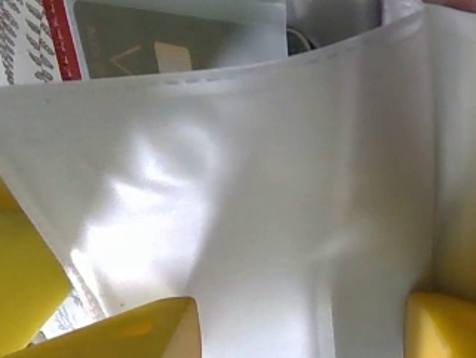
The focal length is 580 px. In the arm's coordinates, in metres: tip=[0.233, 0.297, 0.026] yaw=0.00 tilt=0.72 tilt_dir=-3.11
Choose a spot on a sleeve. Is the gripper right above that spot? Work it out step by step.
Sleeve: at (263, 177)
Spot straight below the gripper: (304, 322)
Gap right in the picture ≈ -0.006 m
Gap up in the picture ≈ 0.026 m
Picture right, in the arm's axes = (cos(yaw), sin(yaw)) = (cos(0.00), sin(0.00)) = (1.000, 0.000)
Picture up, in the arm's axes = (-sin(yaw), cos(yaw)) = (0.000, 1.000)
Move = gap right · picture right + gap up · picture up = -0.006 · (1.000, 0.000) + 0.026 · (0.000, 1.000) = (-0.006, 0.026) m
Goal = tip + move = (0.233, 0.297) + (-0.006, 0.026) = (0.227, 0.323) m
Distance to move = √((-0.006)² + 0.026²) = 0.027 m
Lined up (within 0.02 m)? 0.027 ≥ 0.02, so no
